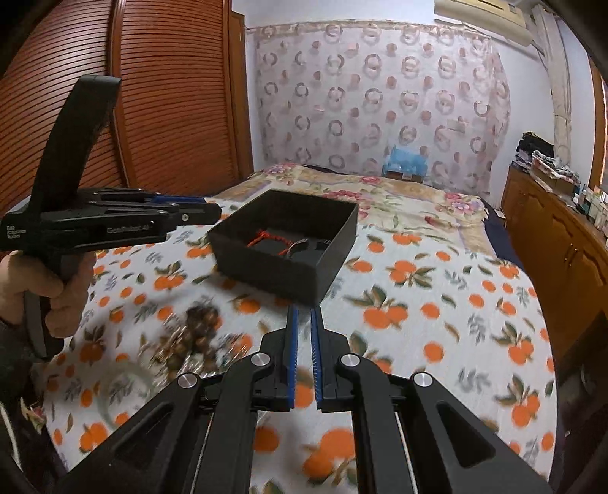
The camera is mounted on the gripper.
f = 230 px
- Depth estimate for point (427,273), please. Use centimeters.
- Depth: 24.8 centimeters.
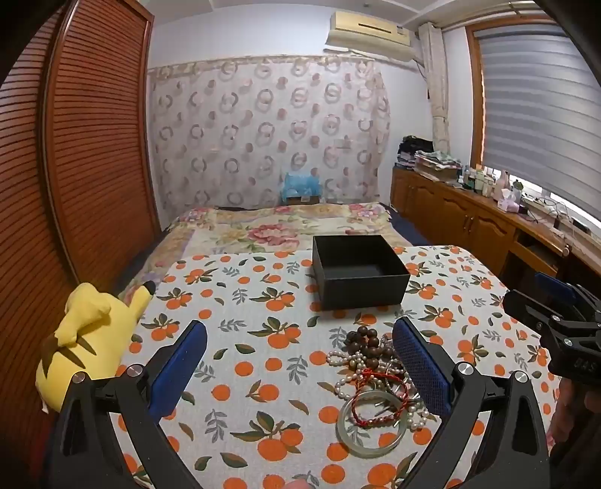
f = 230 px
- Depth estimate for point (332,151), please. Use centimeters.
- Depth: 203.9 centimeters.
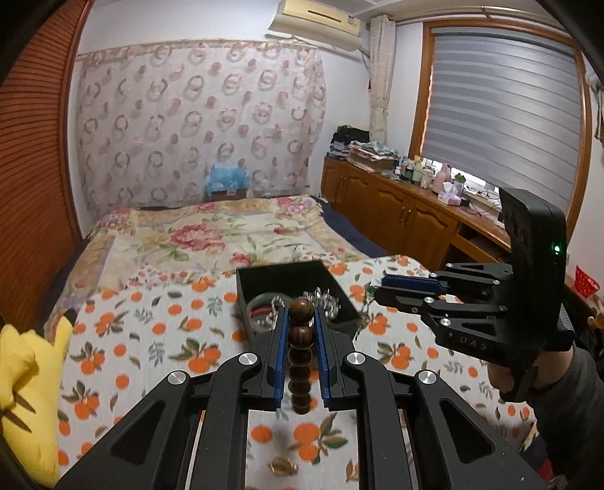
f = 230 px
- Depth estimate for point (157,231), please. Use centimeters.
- Depth: 103.0 centimeters.
